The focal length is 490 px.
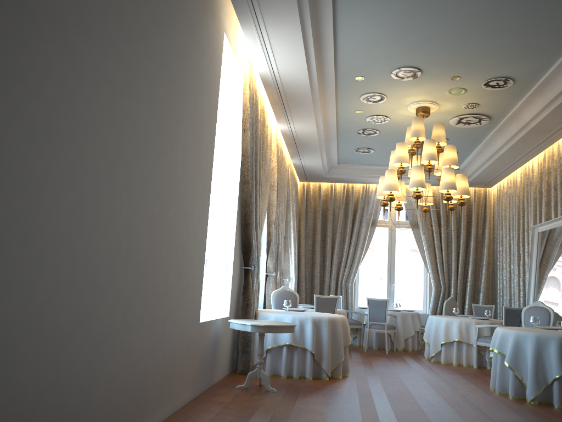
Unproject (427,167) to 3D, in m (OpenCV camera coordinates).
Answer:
(2.25, -0.66, 7.46)

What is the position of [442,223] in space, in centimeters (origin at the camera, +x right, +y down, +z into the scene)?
(415, 32, 1253)

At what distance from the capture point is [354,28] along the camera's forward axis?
232 inches

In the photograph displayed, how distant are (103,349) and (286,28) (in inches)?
156

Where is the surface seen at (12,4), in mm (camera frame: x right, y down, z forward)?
(-1165, -896, 2116)

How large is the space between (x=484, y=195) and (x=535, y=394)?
25.1 ft

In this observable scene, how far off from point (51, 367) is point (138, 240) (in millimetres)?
1169

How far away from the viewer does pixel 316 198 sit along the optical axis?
13109 mm

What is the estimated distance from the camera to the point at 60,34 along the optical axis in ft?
8.09

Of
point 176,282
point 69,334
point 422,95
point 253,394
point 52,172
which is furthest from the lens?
point 422,95

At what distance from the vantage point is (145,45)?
137 inches

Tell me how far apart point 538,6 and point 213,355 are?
5.29 m

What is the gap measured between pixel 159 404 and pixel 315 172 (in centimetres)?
862

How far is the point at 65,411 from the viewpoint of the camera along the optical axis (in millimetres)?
2655

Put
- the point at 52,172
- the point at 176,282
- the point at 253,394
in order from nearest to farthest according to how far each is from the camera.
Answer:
the point at 52,172 < the point at 176,282 < the point at 253,394

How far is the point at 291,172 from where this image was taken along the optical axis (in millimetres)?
11391

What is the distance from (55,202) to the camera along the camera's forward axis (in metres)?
2.49

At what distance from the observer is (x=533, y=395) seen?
5.80 m

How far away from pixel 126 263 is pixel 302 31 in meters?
3.52

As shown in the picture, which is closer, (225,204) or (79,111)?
(79,111)

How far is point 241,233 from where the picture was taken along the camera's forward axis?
696cm

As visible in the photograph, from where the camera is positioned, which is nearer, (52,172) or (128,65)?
(52,172)

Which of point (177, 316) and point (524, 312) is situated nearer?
point (177, 316)
